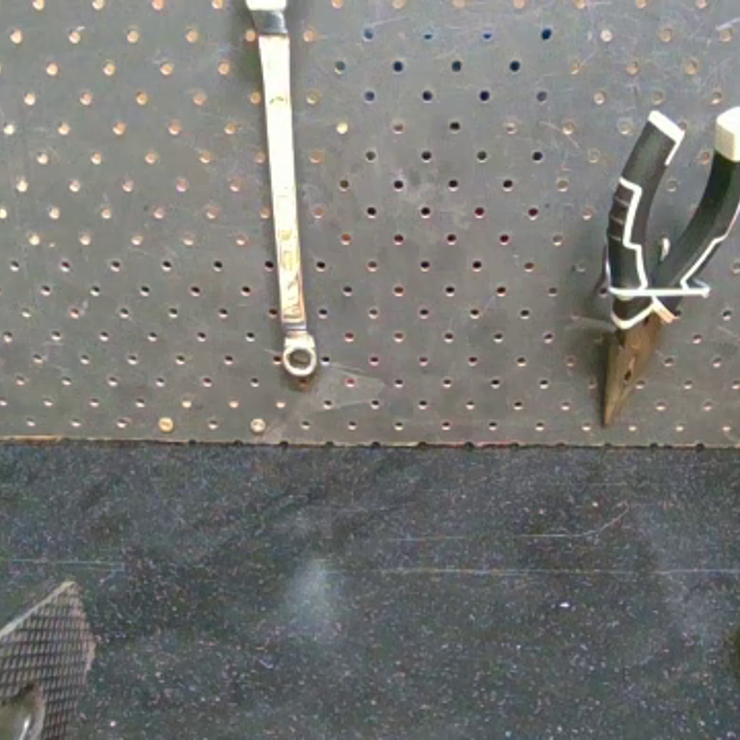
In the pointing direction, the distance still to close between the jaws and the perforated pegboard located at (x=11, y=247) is 25 centimetres.
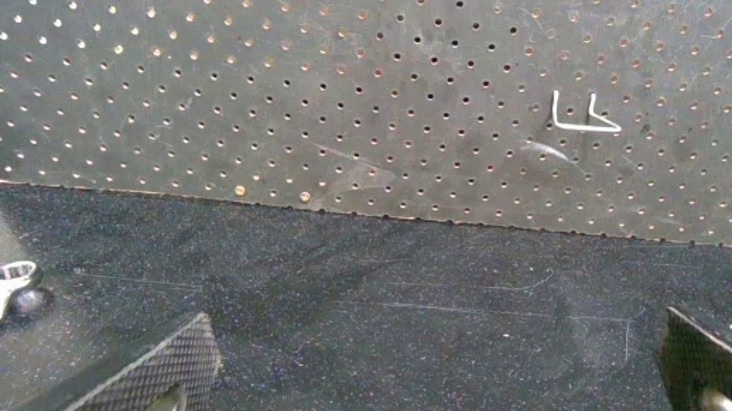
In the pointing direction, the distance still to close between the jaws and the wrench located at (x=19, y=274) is 14 centimetres.
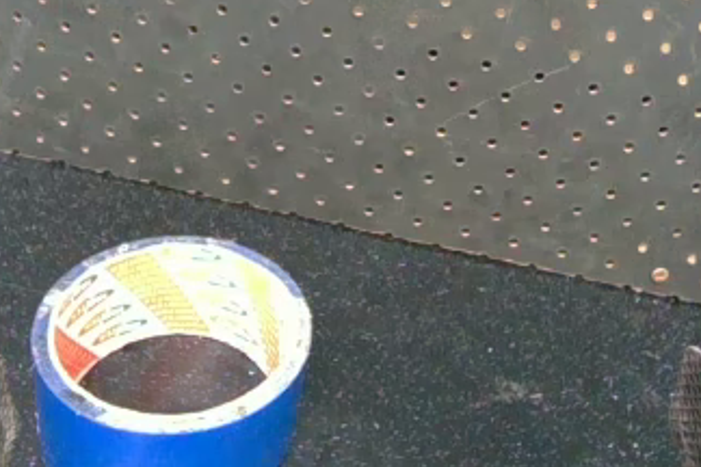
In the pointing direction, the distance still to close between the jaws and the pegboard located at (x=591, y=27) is 23 centimetres.
